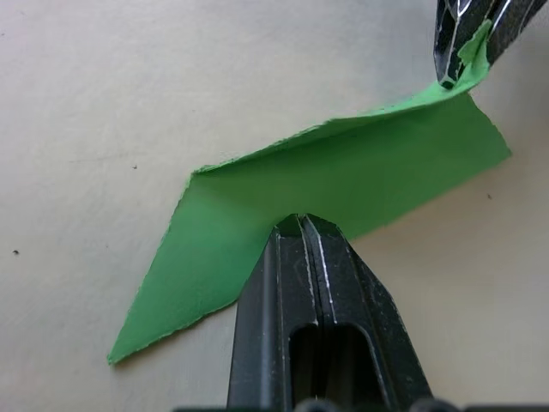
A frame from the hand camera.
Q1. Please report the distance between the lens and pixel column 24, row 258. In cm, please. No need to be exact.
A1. Roughly 9 cm from the viewpoint.

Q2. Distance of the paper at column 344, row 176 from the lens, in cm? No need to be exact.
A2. Estimated at 11 cm.

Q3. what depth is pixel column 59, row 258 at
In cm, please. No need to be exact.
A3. Depth: 9 cm.

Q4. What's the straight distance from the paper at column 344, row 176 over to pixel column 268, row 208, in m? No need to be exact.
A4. I'd say 0.03 m.

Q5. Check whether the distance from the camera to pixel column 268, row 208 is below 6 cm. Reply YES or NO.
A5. NO.

